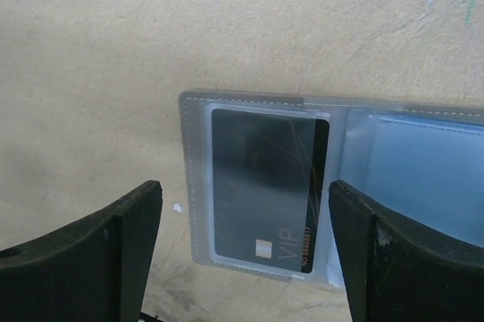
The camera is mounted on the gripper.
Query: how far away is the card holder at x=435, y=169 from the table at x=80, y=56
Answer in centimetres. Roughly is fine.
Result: 18
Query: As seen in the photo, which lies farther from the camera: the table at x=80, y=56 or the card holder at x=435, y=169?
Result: table
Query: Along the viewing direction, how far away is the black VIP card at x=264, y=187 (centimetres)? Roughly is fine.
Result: 17
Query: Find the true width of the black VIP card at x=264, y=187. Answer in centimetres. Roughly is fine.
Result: 5
